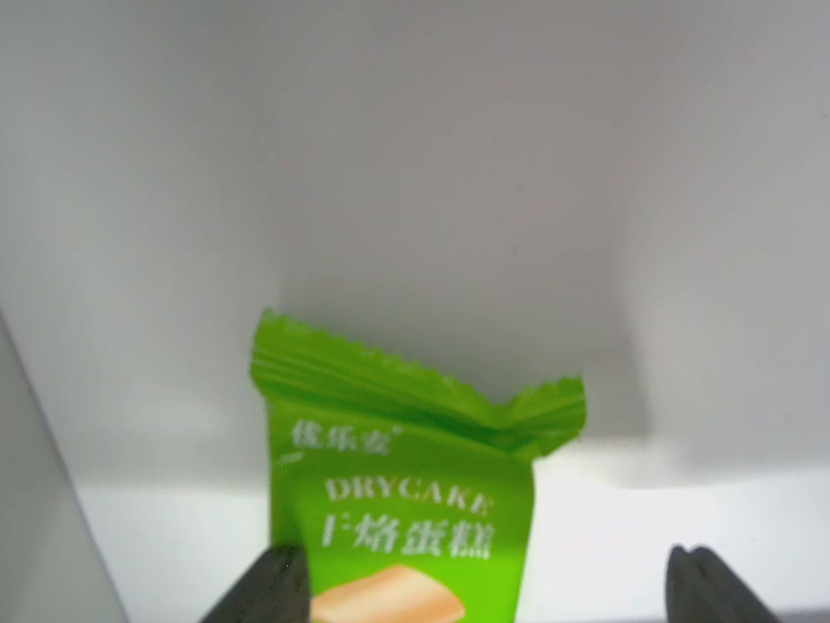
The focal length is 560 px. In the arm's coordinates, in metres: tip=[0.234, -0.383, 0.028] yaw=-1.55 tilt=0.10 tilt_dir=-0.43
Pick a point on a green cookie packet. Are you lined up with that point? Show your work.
Green cookie packet: at (399, 461)
Where the gripper would land: (461, 546)
Error right in the image ≈ -0.010 m
Error up in the image ≈ 0.020 m
Image right, in the arm's axes = (cos(yaw), sin(yaw)) = (cos(-1.55), sin(-1.55)) = (0.021, -1.000)
Image up, in the arm's axes = (-sin(yaw), cos(yaw)) = (1.000, 0.021)
Move = error right × image right + error up × image up = -0.010 × (0.021, -1.000) + 0.020 × (1.000, 0.021) = (0.020, 0.010) m
Target = tip + move = (0.234, -0.383) + (0.020, 0.010) = (0.254, -0.373) m
Length of the move = √(0.020² + 0.010²) = 0.022 m
Lined up (within 0.02 m)? 0.022 ≥ 0.02, so no
